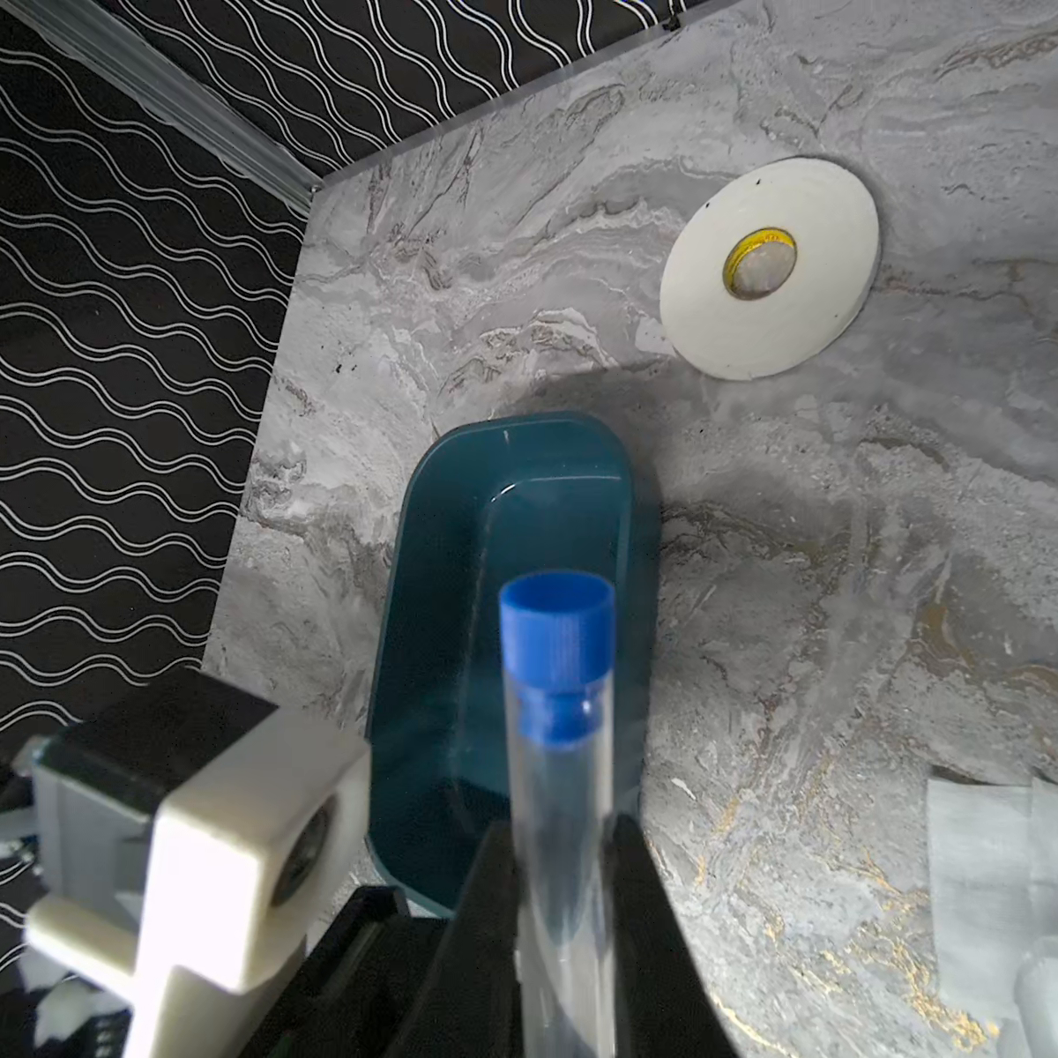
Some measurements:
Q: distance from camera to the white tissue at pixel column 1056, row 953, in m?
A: About 0.219 metres.
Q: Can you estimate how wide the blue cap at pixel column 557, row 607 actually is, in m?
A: About 0.016 metres.
